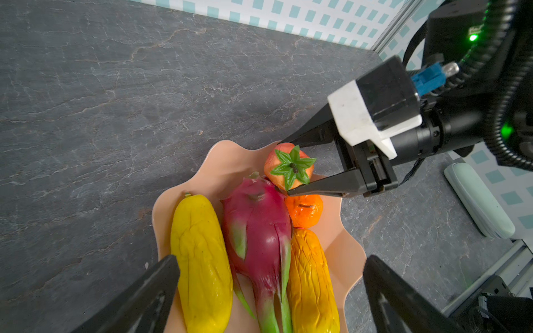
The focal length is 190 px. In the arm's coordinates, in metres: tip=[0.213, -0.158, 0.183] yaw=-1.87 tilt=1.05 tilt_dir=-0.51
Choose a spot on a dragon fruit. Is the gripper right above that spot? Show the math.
Dragon fruit: pixel (256, 223)
Where the gripper would land: (231, 275)
Offset right in the image ≈ 0.017 m
Offset up in the image ≈ 0.042 m
Image right, in the arm's axes = (cos(yaw), sin(yaw)) = (cos(-1.87), sin(-1.87)) = (-0.295, -0.956)
Image up, in the arm's axes = (-sin(yaw), cos(yaw)) = (0.956, -0.295)
Move = offset right * image right + offset up * image up = 0.017 * (-0.295, -0.956) + 0.042 * (0.956, -0.295) = (0.035, -0.029) m
Target = tip + move = (0.213, -0.158) + (0.035, -0.029) = (0.248, -0.187) m
Length of the move = sqrt(0.035^2 + (-0.029)^2) = 0.045 m
Lined up (within 0.02 m)? 0.045 >= 0.02, so no
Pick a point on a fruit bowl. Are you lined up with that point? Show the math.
Fruit bowl: pixel (230, 162)
Where the gripper would land: (231, 275)
Offset right in the image ≈ -0.011 m
Offset up in the image ≈ 0.126 m
Image right, in the arm's axes = (cos(yaw), sin(yaw)) = (cos(-1.87), sin(-1.87)) = (-0.295, -0.956)
Image up, in the arm's axes = (-sin(yaw), cos(yaw)) = (0.956, -0.295)
Move = offset right * image right + offset up * image up = -0.011 * (-0.295, -0.956) + 0.126 * (0.956, -0.295) = (0.124, -0.027) m
Target = tip + move = (0.213, -0.158) + (0.124, -0.027) = (0.337, -0.185) m
Length of the move = sqrt(0.124^2 + (-0.027)^2) = 0.127 m
Lined up (within 0.02 m)? 0.127 >= 0.02, so no
